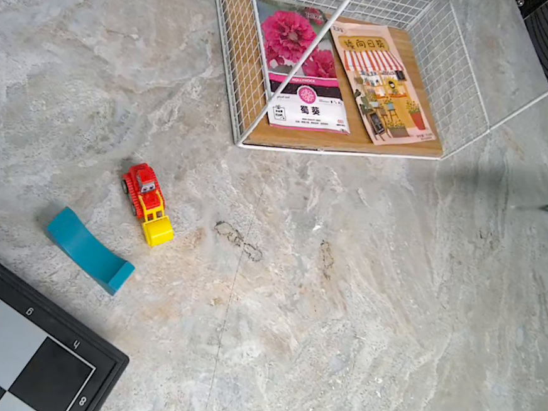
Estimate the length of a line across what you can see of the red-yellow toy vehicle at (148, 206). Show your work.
Physical size ≈ 7.2 cm
Edges: (134, 166), (162, 243)
Size in the image = √((162 − 134)² + (243 − 166)²) = 82 px
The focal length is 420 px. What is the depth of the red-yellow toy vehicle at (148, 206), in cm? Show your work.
Depth = focal length × physical size / size in the image = 420 × 7.2 / 82 = 36.9 cm
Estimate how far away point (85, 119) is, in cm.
41.2
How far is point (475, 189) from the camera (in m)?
0.59
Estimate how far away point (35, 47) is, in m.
0.42
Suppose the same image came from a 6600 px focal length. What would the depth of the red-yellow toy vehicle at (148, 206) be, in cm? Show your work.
Depth = focal length × physical size / size in the image = 6600 × 7.2 / 82 = 579.5 cm
